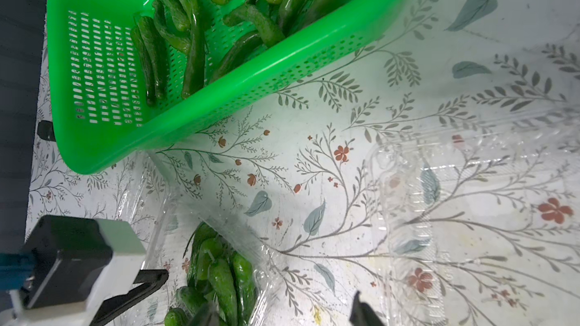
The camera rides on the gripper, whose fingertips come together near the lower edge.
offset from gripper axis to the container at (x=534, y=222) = 15.4 cm right; 2.2 cm down.
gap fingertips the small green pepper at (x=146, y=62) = 34.4 cm.
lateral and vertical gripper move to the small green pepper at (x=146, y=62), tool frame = 17.8 cm left; 3.7 cm up.
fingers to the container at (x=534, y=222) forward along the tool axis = 7.8 cm.
